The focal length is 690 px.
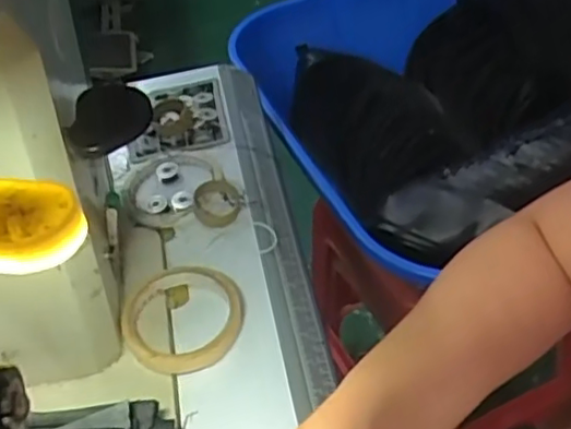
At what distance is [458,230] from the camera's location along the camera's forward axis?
674 millimetres

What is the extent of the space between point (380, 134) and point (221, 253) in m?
0.309

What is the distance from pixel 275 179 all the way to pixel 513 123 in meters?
0.339

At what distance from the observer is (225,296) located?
53.1cm

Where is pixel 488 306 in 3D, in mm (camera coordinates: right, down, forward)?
(115, 52, 389)

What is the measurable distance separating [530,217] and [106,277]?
0.290m

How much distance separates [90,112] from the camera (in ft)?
1.230

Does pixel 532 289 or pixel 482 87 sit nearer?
pixel 532 289

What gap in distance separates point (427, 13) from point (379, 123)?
339mm

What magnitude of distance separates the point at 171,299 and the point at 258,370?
0.088m

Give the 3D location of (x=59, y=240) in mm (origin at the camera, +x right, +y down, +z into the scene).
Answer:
(-67, 8, 208)

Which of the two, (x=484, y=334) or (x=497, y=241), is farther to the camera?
(x=497, y=241)

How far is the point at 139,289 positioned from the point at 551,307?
297 mm

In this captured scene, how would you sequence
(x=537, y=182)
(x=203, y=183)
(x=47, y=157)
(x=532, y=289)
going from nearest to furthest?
(x=47, y=157) < (x=532, y=289) < (x=203, y=183) < (x=537, y=182)

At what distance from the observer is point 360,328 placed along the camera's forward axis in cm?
138.5

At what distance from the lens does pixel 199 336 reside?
52.6cm

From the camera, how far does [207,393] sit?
513 millimetres

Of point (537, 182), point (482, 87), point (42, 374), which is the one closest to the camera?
point (42, 374)

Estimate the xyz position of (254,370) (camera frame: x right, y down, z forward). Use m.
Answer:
(-0.023, 0.118, 0.521)

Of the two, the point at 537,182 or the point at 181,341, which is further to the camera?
the point at 537,182

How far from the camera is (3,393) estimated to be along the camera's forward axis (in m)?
0.143

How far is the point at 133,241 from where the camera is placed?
58.5 cm

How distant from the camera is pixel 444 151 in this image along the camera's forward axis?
0.783m
